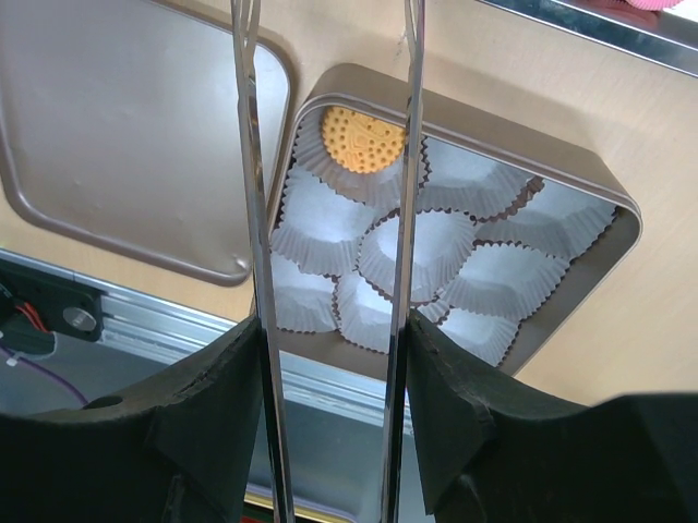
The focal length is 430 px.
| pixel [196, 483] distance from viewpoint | 75 millimeters. |
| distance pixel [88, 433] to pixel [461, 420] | 50 millimeters. |
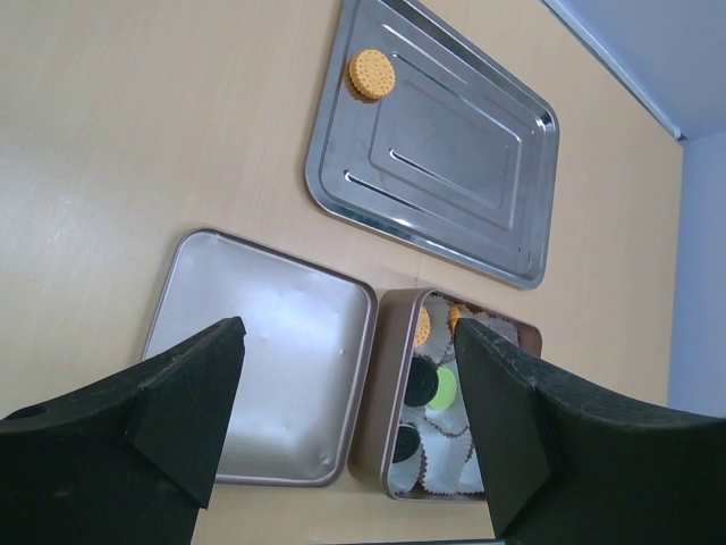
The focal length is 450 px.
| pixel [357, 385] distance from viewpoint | 408 millimeters. |
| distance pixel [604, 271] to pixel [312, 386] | 504 millimeters. |
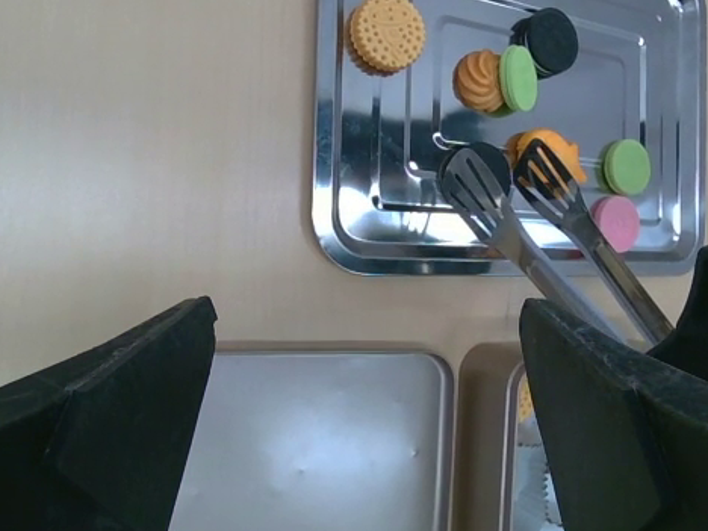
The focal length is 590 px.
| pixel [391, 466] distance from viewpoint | 378 millimeters. |
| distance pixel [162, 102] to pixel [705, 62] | 444 millimeters. |
